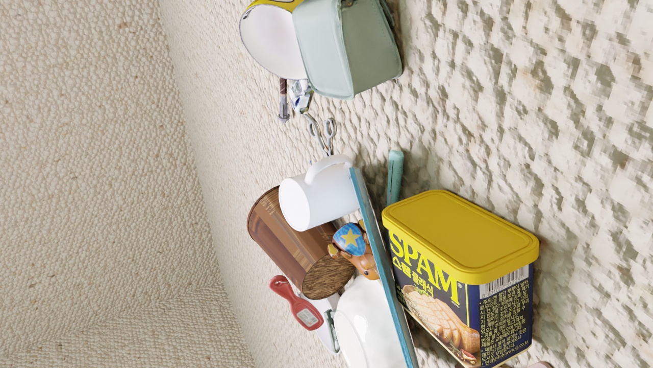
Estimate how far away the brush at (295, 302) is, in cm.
80.7
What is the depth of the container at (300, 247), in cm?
77.8
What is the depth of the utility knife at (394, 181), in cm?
56.0
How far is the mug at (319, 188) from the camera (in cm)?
63.5
